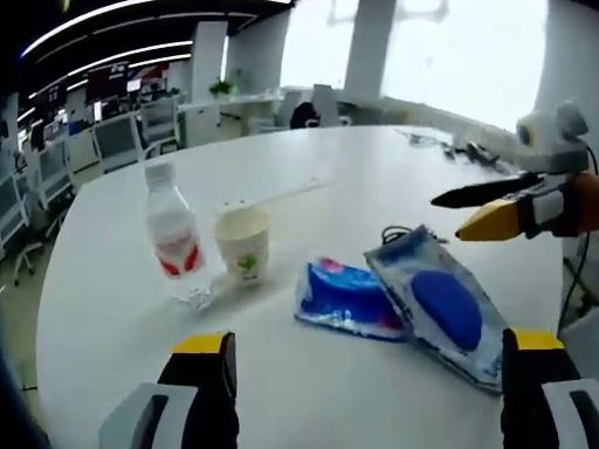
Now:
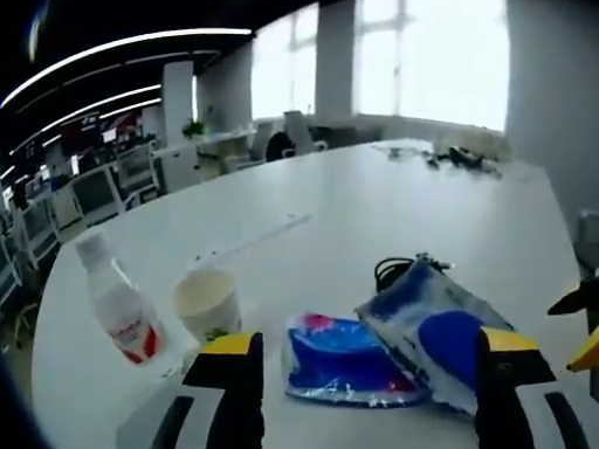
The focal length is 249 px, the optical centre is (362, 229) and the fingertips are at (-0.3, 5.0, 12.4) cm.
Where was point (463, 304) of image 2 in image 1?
[451, 269]
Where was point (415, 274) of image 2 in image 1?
[415, 237]
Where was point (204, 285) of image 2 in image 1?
[244, 218]
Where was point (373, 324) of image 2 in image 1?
[376, 266]
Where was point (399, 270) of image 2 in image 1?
[402, 237]
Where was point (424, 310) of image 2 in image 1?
[418, 265]
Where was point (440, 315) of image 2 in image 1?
[430, 271]
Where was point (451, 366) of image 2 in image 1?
[433, 312]
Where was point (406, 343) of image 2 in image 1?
[400, 285]
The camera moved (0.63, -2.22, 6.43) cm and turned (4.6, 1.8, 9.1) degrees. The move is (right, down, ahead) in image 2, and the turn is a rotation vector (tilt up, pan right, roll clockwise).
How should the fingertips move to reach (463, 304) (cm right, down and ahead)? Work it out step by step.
In image 1: (451, 269)
Lens distortion: too large to triangulate
Estimated depth ≈ 24.3 cm
Right of the camera ≈ 10.9 cm
Down from the camera ≈ 8.1 cm
Offset = (right, down, depth) − fingertips = (10.9, 8.1, 24.3) − (-0.3, 5.0, 12.4) = (11.2, 3.1, 11.9) cm
Is that point where the fingertips would close? no
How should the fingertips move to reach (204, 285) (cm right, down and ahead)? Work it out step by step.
In image 1: (244, 218)
Lens distortion: too large to triangulate
Estimated depth ≈ 21.9 cm
Right of the camera ≈ -16.8 cm
Down from the camera ≈ 6.0 cm
Offset = (right, down, depth) − fingertips = (-16.8, 6.0, 21.9) − (-0.3, 5.0, 12.4) = (-16.5, 1.0, 9.5) cm
Is that point where the fingertips would close? no
